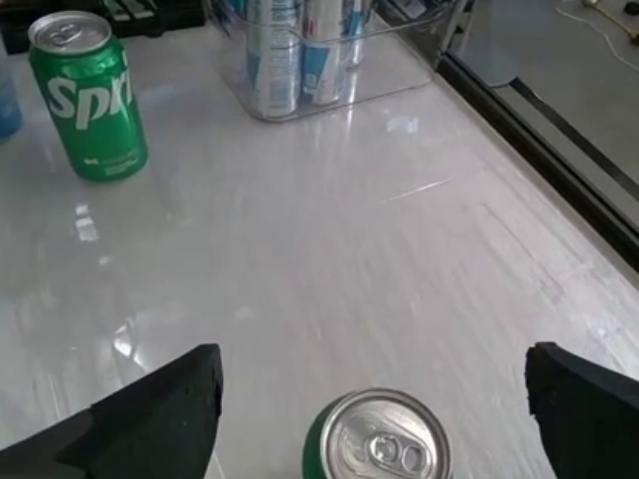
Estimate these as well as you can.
Counting only the direction the gripper points, the green soda can near (x=378, y=452) is ahead of the jaw tips by 2.8 inches.
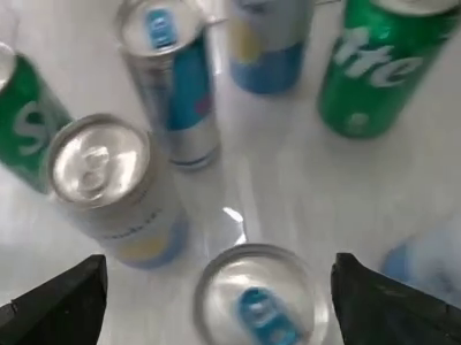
Counting only the direction the gripper points, the silver can near (x=108, y=177) is ahead of the jaw tips by 3.2 inches.
